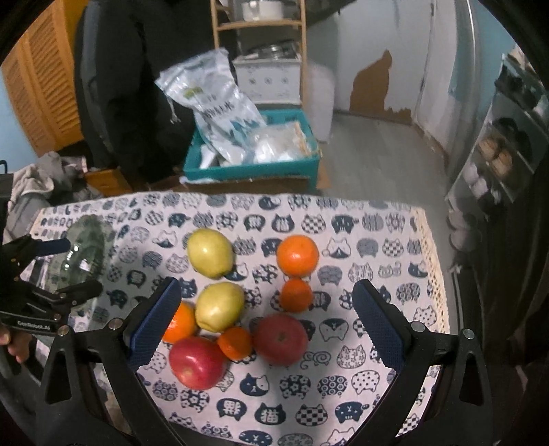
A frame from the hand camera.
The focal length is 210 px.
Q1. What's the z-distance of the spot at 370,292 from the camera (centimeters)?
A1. Looks like 9.1 centimetres.

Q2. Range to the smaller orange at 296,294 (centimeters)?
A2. Approximately 27.0 centimetres.

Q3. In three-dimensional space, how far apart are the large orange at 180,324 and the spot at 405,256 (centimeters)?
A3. They're about 36.8 centimetres apart.

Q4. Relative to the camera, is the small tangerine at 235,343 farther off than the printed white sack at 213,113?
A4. no

